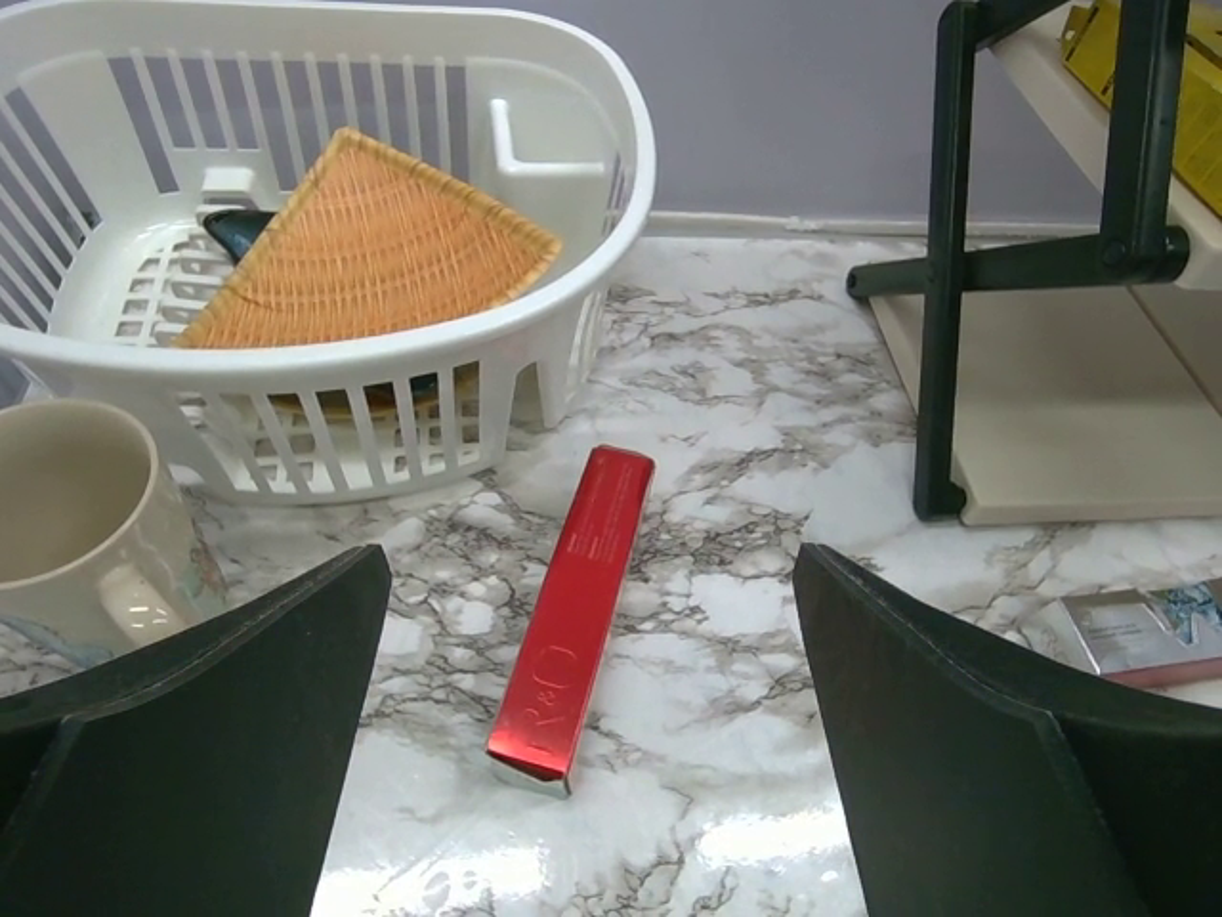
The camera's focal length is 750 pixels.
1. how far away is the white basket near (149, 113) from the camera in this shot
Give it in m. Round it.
0.52 m
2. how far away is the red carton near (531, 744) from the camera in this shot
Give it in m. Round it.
0.35 m
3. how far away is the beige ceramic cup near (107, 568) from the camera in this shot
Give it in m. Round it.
0.29 m
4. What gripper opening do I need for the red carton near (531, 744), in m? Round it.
0.04 m
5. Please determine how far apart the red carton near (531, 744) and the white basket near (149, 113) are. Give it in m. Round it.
0.51 m
